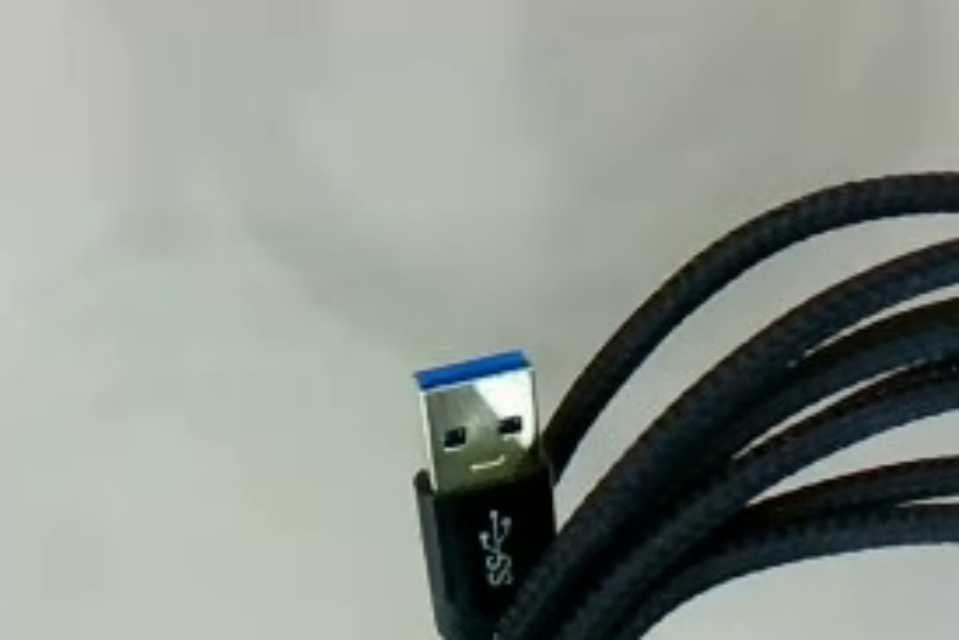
[request] Tell me how long the USB plug near [484, 484] is, end to end. Answer in a sentence.
[reply] Physically, the USB plug near [484, 484] is about 2.8 centimetres in length.
[request] Edge to edge, how wide is the USB plug near [484, 484]? Answer in a sentence.
[reply] The real-world width of the USB plug near [484, 484] is close to 1.3 centimetres.
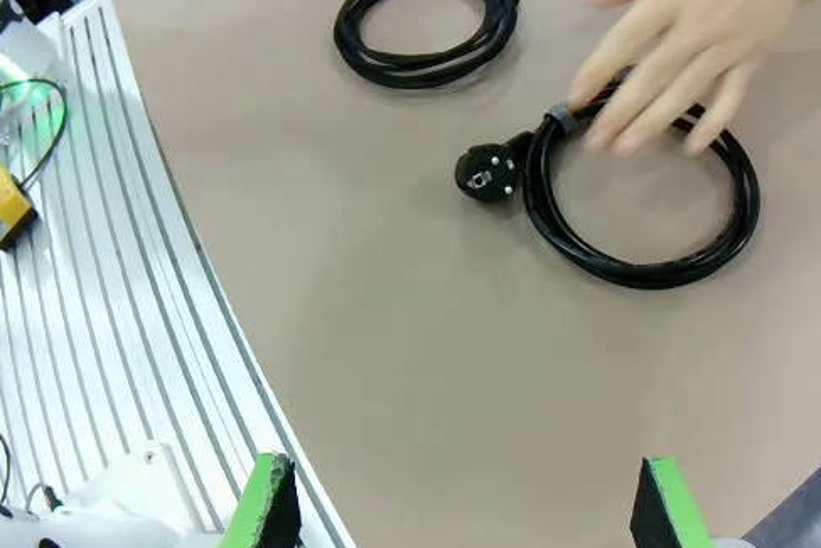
[request] Edge to edge, how wide is the plug near [488, 171]? Answer in a sentence.
[reply] The real-world width of the plug near [488, 171] is close to 4.2 centimetres.
